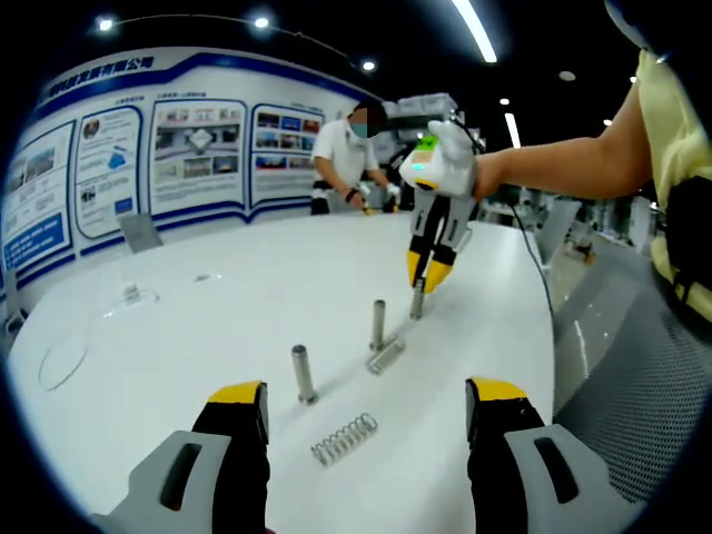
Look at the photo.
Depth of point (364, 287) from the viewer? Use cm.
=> From the viewpoint of this photo, point (364, 287) is 40.9 centimeters away.
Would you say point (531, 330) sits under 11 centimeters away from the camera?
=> nope
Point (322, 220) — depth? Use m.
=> The estimated depth of point (322, 220) from the camera is 1.155 meters.
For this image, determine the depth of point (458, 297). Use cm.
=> From where the picture was taken, point (458, 297) is about 37.6 centimeters away.
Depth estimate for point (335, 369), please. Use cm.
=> The distance from the camera to point (335, 369) is 22.1 centimeters.
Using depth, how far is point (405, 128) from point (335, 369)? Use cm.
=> The actual distance between point (405, 128) and point (335, 369) is close to 304.9 centimeters.
